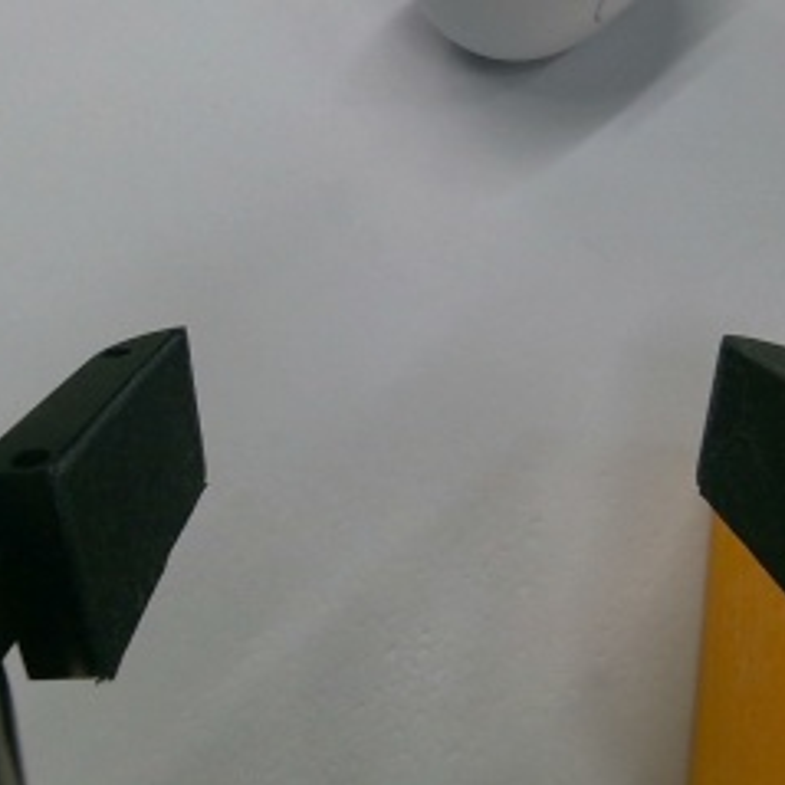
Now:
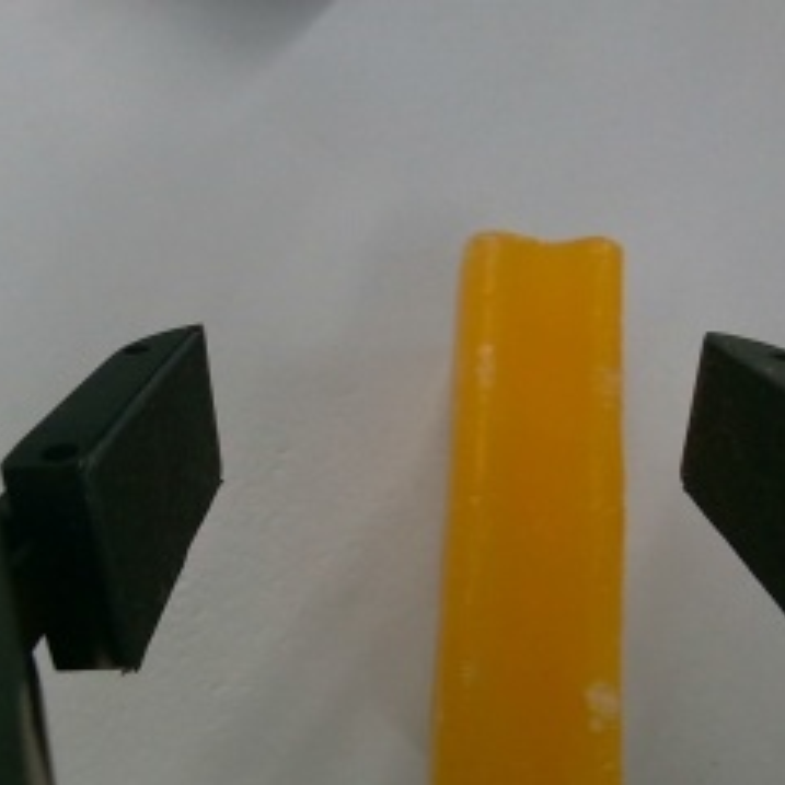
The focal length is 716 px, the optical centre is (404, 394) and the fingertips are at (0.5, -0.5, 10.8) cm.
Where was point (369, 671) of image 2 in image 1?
[614, 762]
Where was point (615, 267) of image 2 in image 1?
out of view
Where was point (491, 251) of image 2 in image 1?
out of view
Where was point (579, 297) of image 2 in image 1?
out of view
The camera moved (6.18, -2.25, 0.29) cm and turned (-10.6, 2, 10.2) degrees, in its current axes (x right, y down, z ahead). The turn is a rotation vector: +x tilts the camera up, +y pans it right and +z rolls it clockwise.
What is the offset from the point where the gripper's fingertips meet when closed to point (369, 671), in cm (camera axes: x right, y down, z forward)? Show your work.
Same point in image 1: (614, 762)
Lens distortion: small
With the camera's turn undone = (614, 762) rotated by (10.6, -2, -10.2) degrees = (620, 569)
Shift in x = 620 - 369 = 251 px
Pixels from centre = 620 - 404 = 216 px
Depth = (focal length · move right - pixels from centre · move ahead) / shift = (716 · 6.18 - 216 · 0.29) / 251 = (4424.88 - 62.64) / 251 = 4362.24 / 251 = 17.4 cm
Right of the camera = (x - centre x) · depth / focal length = (369 - 404) · 17.4 / 716 = -0.9 cm
Down from the camera = (y - centre y) · depth / focal length = (671 - 394) · 17.4 / 716 = 6.7 cm
Offset = (right, down, depth) - fingertips = (-0.9, 6.7, 17.4) - (0.5, -0.5, 10.8) = (-1.4, 7.2, 6.6) cm
Between the fingers? no
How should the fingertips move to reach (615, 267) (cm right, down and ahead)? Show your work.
Same point in image 1: out of view, so can't triangulate
Depth by eye ≈ 12.7 cm
Right of the camera = (x - centre x) · depth / focal length = (615 - 404) · 12.7 / 716 = 3.7 cm
Down from the camera = (y - centre y) · depth / focal length = (267 - 394) · 12.7 / 716 = -2.3 cm
Offset = (right, down, depth) - fingertips = (3.7, -2.3, 12.7) - (0.5, -0.5, 10.8) = (3.2, -1.8, 1.9) cm
Between the fingers? no
